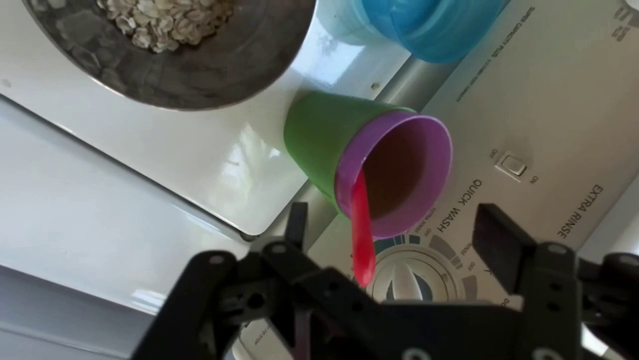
1. If you measured the green plastic cup at pixel <322, 130> with a tape, what would you get along its longest side?
about 12.2 centimetres
2. hey which is further back, the red handle or the purple plastic cup at pixel <434, 160>
the purple plastic cup
3. Which of the metal bowl and the green plastic cup at pixel <322, 130> is at the front, depth-wise?
the metal bowl
4. So how far away from us is the washer lid in this picture?
about 24.8 centimetres
5. Is the green plastic cup at pixel <322, 130> small enough across to fit a 3.2 centimetres opening?
nope
